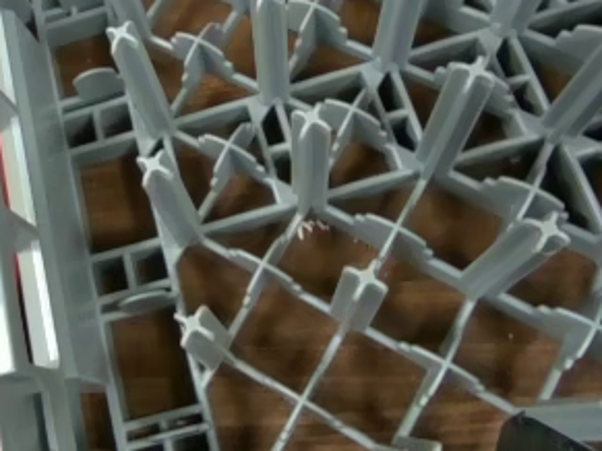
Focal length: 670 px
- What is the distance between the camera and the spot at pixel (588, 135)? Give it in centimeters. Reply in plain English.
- Roughly 30.7 centimeters.
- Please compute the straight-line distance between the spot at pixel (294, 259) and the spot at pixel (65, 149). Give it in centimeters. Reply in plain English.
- Close to 11.5 centimeters.
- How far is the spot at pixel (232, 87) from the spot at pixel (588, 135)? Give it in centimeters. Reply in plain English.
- I'd say 15.3 centimeters.
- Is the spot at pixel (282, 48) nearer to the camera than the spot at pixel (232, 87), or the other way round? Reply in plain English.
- The spot at pixel (282, 48) is closer.
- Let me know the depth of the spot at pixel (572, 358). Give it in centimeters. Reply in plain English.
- Looks like 26.5 centimeters.
